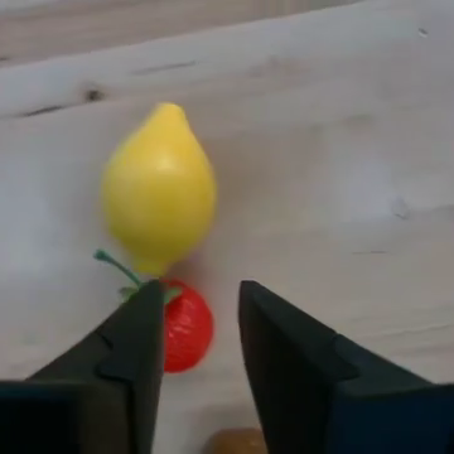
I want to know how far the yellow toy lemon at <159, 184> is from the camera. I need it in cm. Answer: 13.9 cm, roughly.
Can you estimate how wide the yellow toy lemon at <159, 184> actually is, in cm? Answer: Just about 4.2 cm.
